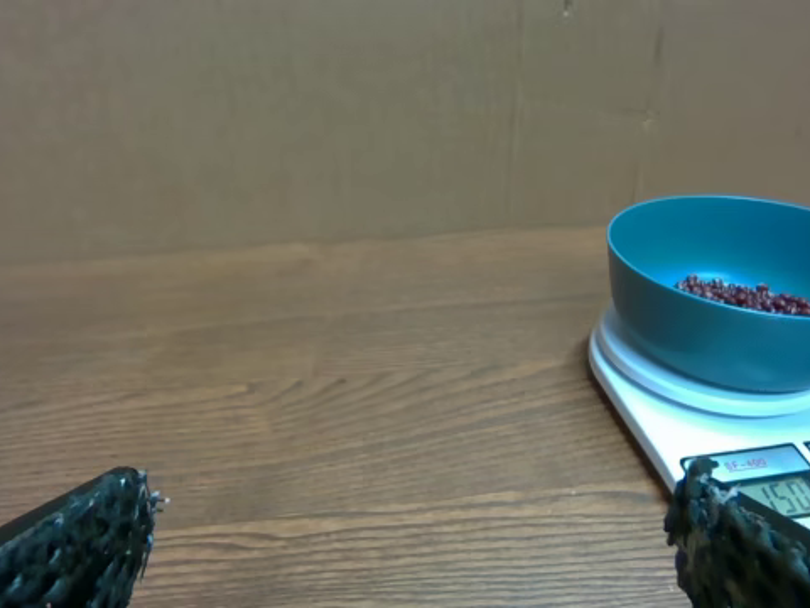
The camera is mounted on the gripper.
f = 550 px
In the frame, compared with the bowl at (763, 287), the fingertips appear lower.
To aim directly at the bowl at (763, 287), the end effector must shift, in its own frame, down.
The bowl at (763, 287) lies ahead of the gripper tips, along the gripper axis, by 29 cm.
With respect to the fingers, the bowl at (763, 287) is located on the right.
